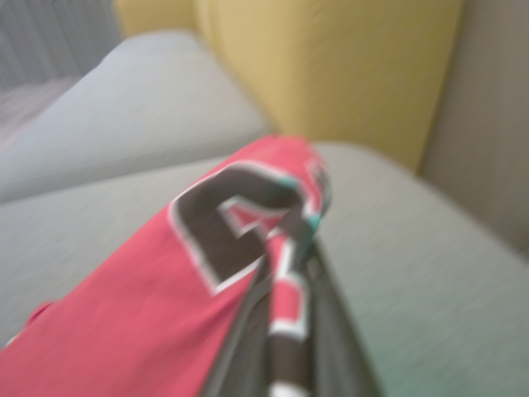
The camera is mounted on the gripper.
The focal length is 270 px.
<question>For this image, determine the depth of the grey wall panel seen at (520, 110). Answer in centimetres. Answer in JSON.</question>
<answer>{"value_cm": 40.4}</answer>
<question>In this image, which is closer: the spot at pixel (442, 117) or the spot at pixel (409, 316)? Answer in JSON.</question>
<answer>{"value": "spot at pixel (409, 316)"}</answer>
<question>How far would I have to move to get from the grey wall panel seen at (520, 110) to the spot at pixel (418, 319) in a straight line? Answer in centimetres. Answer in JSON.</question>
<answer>{"value_cm": 45.9}</answer>
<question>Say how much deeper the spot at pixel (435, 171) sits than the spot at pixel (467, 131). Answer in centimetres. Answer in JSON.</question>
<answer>{"value_cm": 9.6}</answer>
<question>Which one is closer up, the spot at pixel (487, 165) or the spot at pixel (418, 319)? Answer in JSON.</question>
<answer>{"value": "spot at pixel (418, 319)"}</answer>
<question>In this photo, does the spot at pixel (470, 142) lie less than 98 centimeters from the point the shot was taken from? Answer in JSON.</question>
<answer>{"value": true}</answer>
